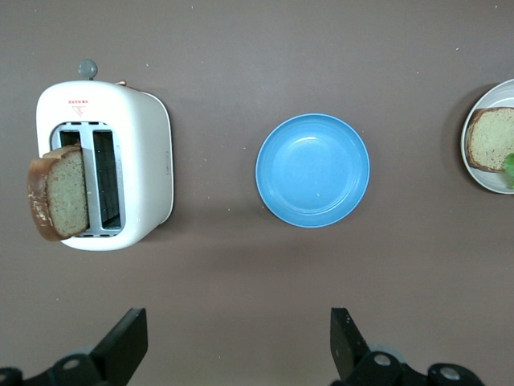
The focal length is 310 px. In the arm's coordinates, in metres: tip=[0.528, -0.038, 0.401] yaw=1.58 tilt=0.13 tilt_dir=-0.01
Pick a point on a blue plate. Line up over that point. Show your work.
Blue plate: at (313, 160)
Where the gripper would land: (254, 182)
Gap right in the image ≈ 0.105 m
Gap up in the image ≈ 0.039 m
Image right, in the arm's axes = (cos(yaw), sin(yaw)) = (cos(1.58), sin(1.58)) = (-0.009, 1.000)
Image up, in the arm's axes = (-sin(yaw), cos(yaw)) = (-1.000, -0.009)
Move = gap right × image right + gap up × image up = 0.105 × (-0.009, 1.000) + 0.039 × (-1.000, -0.009) = (-0.040, 0.105) m
New position = tip + move = (0.528, -0.038) + (-0.040, 0.105) = (0.488, 0.067) m
Distance to move = √((-0.040)² + 0.105²) = 0.112 m
Lined up to begin with (within 0.02 m)? 0.112 ≥ 0.02, so no
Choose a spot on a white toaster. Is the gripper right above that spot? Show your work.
White toaster: at (118, 122)
Where the gripper would land: (254, 182)
Gap right in the image ≈ -0.165 m
Gap up in the image ≈ 0.106 m
Image right, in the arm's axes = (cos(yaw), sin(yaw)) = (cos(1.58), sin(1.58)) = (-0.009, 1.000)
Image up, in the arm's axes = (-sin(yaw), cos(yaw)) = (-1.000, -0.009)
Move = gap right × image right + gap up × image up = -0.165 × (-0.009, 1.000) + 0.106 × (-1.000, -0.009) = (-0.105, -0.166) m
New position = tip + move = (0.528, -0.038) + (-0.105, -0.166) = (0.423, -0.204) m
Distance to move = √((-0.105)² + (-0.166)²) = 0.196 m
Lined up (within 0.02 m)? 0.196 ≥ 0.02, so no
